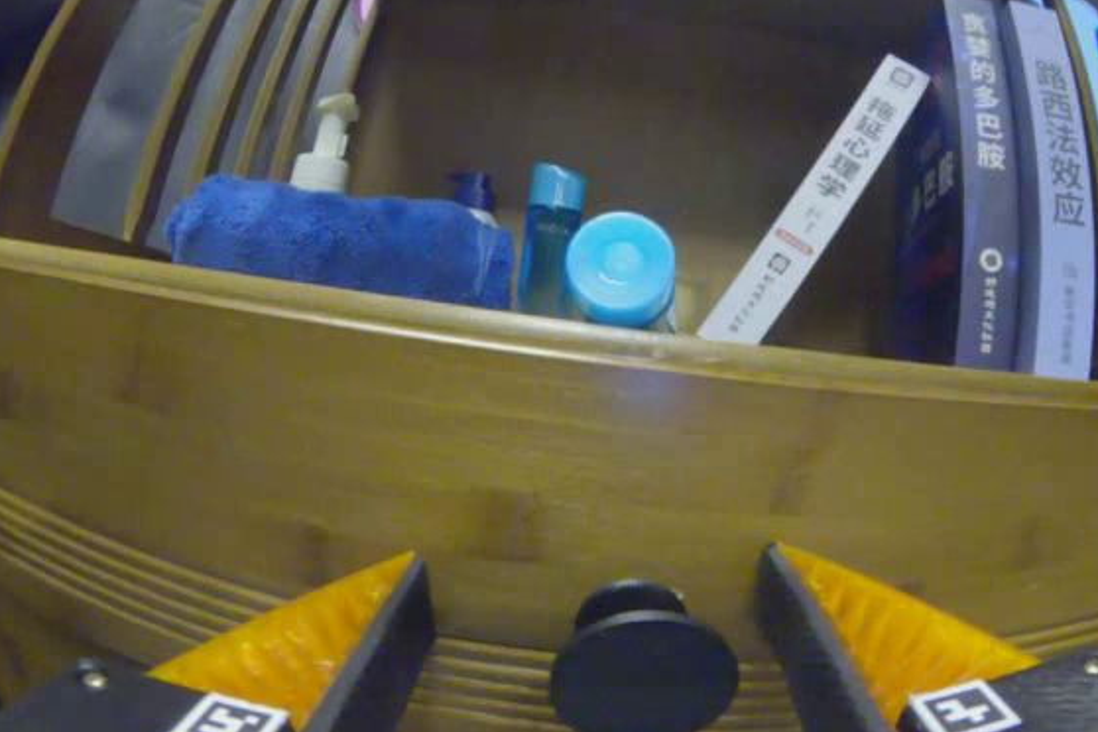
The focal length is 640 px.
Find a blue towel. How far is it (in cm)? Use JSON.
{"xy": [252, 227], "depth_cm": 25.0}
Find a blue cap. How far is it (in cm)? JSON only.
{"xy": [620, 260], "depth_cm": 17.2}
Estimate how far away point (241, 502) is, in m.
0.148
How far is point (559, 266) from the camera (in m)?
0.457
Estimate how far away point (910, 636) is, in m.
0.097
